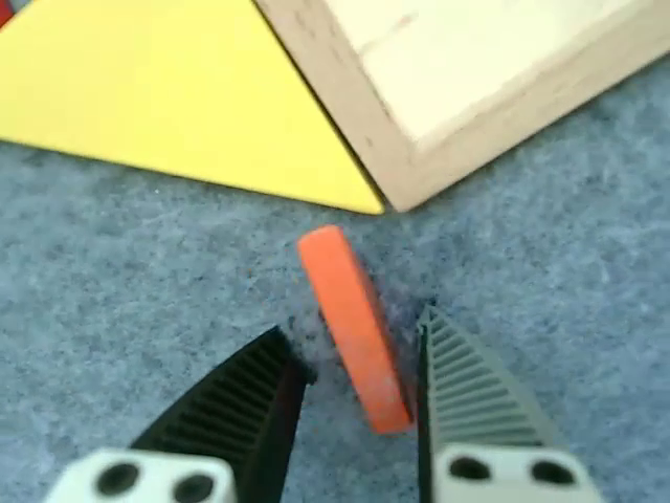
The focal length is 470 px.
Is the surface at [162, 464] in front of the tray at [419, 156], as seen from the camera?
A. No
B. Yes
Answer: B.
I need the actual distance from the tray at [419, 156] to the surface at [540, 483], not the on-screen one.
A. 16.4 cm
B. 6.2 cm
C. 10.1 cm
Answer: B.
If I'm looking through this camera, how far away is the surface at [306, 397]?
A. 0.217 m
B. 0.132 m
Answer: B.
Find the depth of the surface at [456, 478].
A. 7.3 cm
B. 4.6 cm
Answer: A.
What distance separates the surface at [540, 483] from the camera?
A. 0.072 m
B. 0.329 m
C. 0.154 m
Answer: A.
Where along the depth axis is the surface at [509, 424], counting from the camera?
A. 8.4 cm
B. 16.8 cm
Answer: A.
